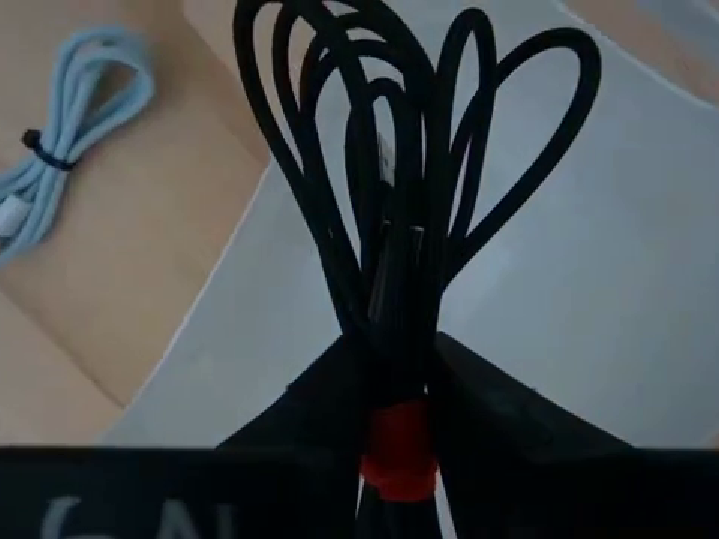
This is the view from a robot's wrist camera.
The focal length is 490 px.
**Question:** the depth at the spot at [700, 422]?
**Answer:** 0.213 metres

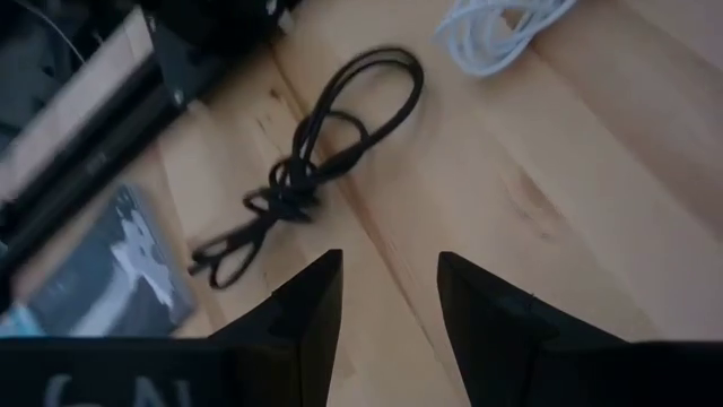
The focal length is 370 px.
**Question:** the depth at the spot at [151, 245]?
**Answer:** 0.305 metres

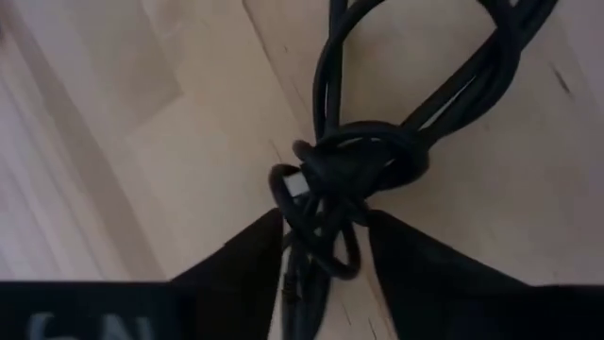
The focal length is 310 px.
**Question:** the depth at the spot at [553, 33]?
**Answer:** 0.095 metres

